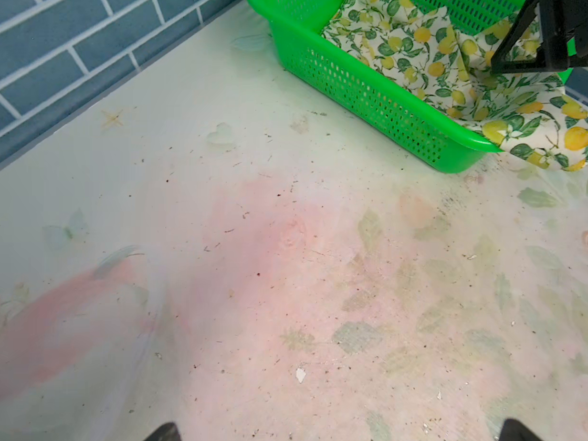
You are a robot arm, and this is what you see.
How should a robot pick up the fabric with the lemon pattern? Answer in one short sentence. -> Pinch a loose fold of the fabric and lift it slowly so it doesn't snag.
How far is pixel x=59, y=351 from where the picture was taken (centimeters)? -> 32.5
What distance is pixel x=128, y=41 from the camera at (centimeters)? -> 48.6
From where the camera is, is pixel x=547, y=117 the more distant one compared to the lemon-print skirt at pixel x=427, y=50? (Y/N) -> N
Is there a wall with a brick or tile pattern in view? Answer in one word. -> Yes
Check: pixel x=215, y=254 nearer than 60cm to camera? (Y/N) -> Y
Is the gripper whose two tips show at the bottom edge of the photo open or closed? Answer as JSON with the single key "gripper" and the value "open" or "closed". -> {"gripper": "open"}
